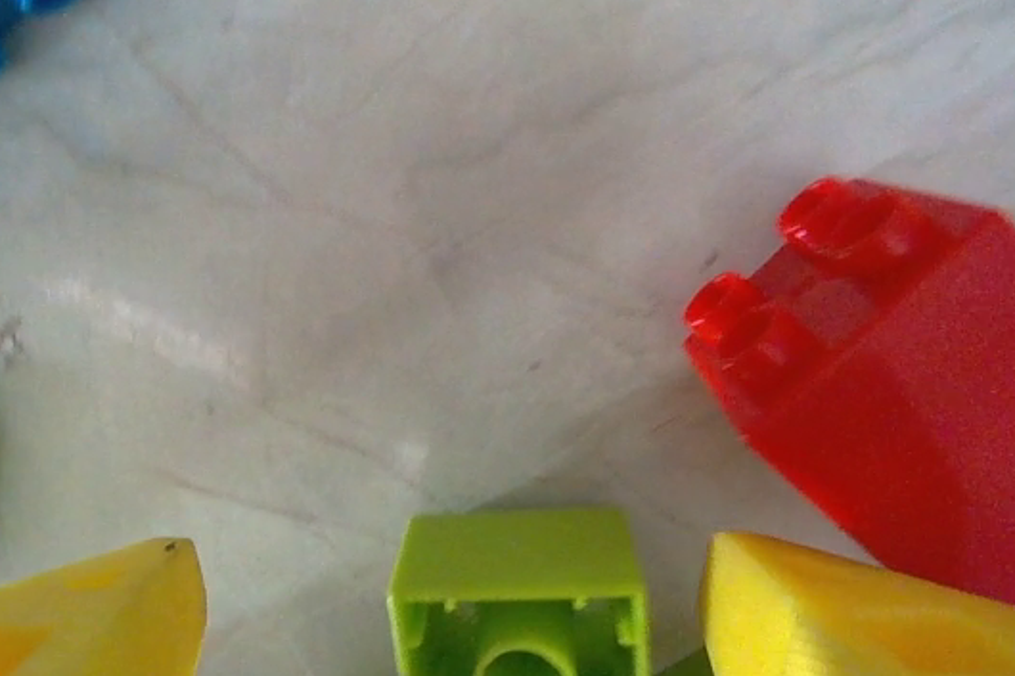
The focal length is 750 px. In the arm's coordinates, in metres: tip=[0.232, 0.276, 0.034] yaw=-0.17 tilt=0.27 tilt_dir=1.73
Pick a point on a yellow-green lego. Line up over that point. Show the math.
Yellow-green lego: pixel (521, 623)
Where the gripper would land: (452, 551)
Gap right in the picture: about 0.010 m
Gap up in the picture: about -0.009 m
Picture right, in the arm's axes = (cos(yaw), sin(yaw)) = (cos(-0.17), sin(-0.17)) = (0.986, -0.169)
Picture up, in the arm's axes = (-sin(yaw), cos(yaw)) = (0.169, 0.986)
Move = gap right * picture right + gap up * picture up = 0.010 * (0.986, -0.169) + (-0.009) * (0.169, 0.986) = (0.008, -0.011) m
New position = tip + move = (0.232, 0.276) + (0.008, -0.011) = (0.240, 0.265) m
Distance to move = sqrt(0.008^2 + (-0.011)^2) = 0.014 m
Lined up before the move (within 0.02 m)? 0.014 < 0.02, so yes
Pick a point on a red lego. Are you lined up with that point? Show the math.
Red lego: pixel (906, 385)
Where the gripper would land: (452, 551)
Gap right in the picture: about 0.046 m
Gap up in the picture: about 0.029 m
Picture right, in the arm's axes = (cos(yaw), sin(yaw)) = (cos(-0.17), sin(-0.17)) = (0.986, -0.169)
Picture up, in the arm's axes = (-sin(yaw), cos(yaw)) = (0.169, 0.986)
Move = gap right * picture right + gap up * picture up = 0.046 * (0.986, -0.169) + 0.029 * (0.169, 0.986) = (0.050, 0.021) m
New position = tip + move = (0.232, 0.276) + (0.050, 0.021) = (0.282, 0.297) m
Distance to move = sqrt(0.050^2 + 0.021^2) = 0.054 m
Lined up (within 0.02 m)? 0.054 >= 0.02, so no
